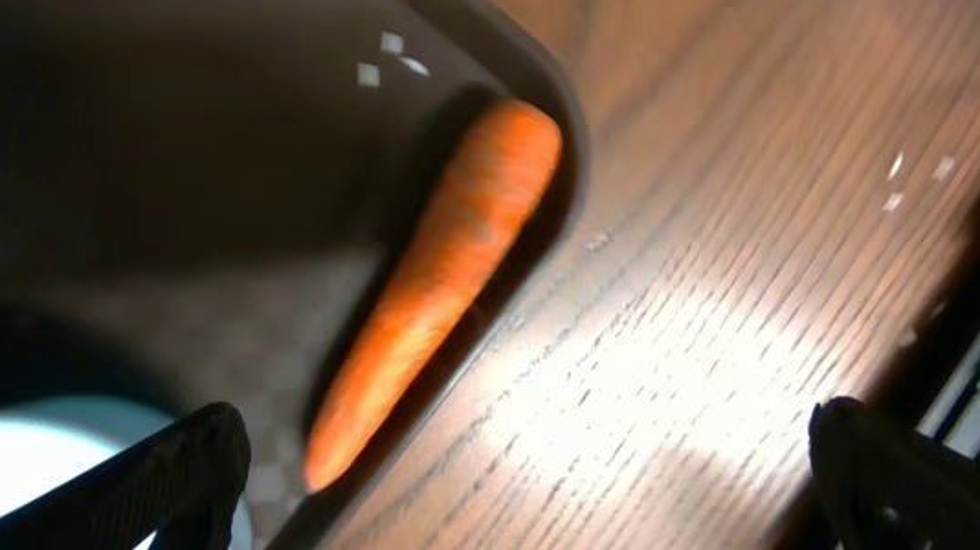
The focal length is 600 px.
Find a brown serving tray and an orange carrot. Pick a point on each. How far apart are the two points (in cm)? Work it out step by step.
Brown serving tray: at (199, 176), depth ~ 18.8 cm
Orange carrot: at (500, 167), depth ~ 17.7 cm
Offset in the image plane ~ 9.6 cm
Depth offset = 18.8 - 17.7 = 1.1 cm
Total distance = sqrt(offset in the image plane**2 + depth offset**2) = sqrt(9.6**2 + 1.1**2) = 9.7 cm
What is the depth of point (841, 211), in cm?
23.1
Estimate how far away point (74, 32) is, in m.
0.179
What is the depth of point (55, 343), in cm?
18.3
